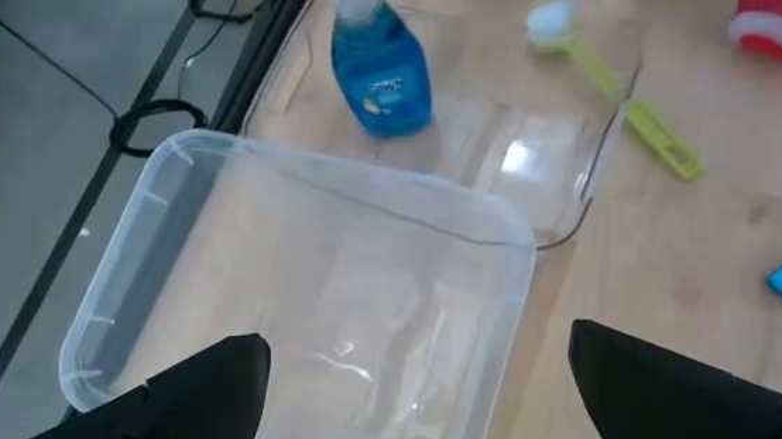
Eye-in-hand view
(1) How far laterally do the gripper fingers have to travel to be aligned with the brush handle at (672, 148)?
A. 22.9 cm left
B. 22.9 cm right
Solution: B
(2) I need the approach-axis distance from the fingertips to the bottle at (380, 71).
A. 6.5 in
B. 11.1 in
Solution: B
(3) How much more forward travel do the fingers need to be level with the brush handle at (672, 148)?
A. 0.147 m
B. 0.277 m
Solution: B
